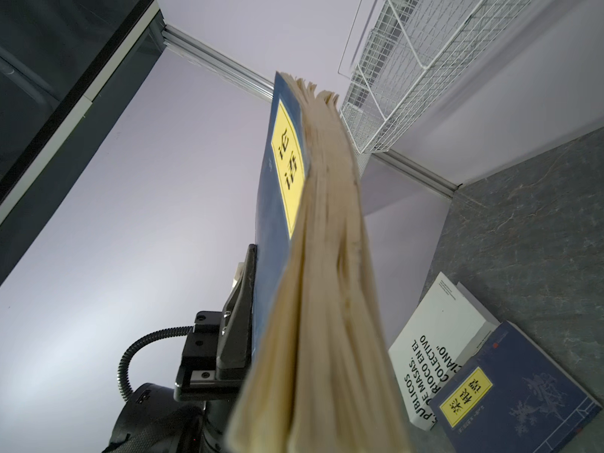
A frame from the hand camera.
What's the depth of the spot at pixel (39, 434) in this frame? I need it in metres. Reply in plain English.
The spot at pixel (39, 434) is at a depth of 0.562 metres.
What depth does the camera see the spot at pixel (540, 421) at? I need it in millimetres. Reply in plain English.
The estimated depth of the spot at pixel (540, 421) from the camera is 306 millimetres.
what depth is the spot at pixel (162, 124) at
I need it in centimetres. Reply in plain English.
Relative to the camera, the spot at pixel (162, 124) sits at a depth of 70.1 centimetres.
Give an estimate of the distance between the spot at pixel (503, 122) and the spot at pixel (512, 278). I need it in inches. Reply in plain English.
distance from the spot at pixel (503, 122) to the spot at pixel (512, 278) is roughly 11.4 inches
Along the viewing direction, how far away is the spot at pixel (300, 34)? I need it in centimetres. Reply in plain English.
In camera coordinates, the spot at pixel (300, 34) has a depth of 53.4 centimetres.
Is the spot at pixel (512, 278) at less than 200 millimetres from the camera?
no
